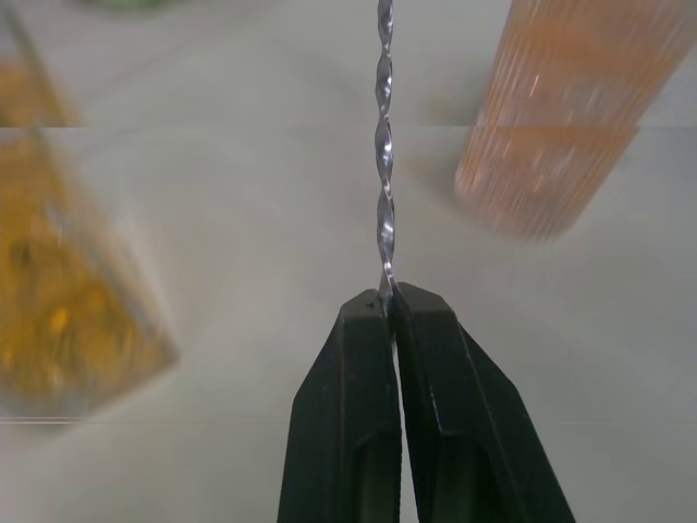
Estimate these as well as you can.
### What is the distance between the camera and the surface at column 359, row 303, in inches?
The depth is 3.3 inches.

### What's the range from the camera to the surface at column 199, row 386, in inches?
Depth: 6.5 inches.

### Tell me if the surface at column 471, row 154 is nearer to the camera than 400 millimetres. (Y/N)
Y

